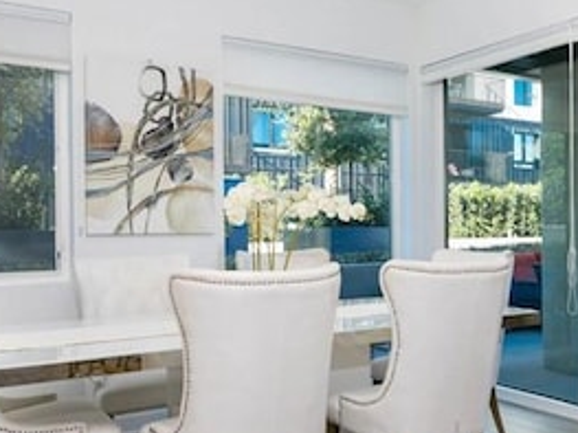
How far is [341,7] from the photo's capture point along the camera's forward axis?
463cm

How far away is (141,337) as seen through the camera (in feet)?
8.28

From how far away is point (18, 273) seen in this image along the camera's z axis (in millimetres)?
3729

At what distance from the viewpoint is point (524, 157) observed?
4.20m

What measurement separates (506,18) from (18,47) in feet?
9.03

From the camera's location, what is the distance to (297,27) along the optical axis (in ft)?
14.7

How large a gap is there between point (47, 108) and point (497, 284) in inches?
102

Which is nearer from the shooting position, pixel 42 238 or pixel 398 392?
pixel 398 392

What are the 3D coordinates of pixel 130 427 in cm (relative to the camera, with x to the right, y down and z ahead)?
(-85, 115, 383)

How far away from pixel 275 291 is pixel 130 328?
1.00 metres

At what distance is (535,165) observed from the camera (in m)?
4.12

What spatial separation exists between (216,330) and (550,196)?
2741 mm

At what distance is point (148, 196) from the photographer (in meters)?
3.94

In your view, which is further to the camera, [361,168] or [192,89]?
[361,168]

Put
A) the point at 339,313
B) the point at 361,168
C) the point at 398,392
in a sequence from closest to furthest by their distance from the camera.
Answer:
the point at 398,392 → the point at 339,313 → the point at 361,168

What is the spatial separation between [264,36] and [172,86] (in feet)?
2.34

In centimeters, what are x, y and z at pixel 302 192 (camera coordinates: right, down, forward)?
(6, -9, 275)

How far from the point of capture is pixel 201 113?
409 cm

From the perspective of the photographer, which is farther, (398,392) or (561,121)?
(561,121)

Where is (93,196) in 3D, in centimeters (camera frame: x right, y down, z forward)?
(-103, -10, 381)

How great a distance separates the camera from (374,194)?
4889mm

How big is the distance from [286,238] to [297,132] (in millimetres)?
1075

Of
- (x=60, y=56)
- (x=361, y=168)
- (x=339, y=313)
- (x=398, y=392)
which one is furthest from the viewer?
(x=361, y=168)
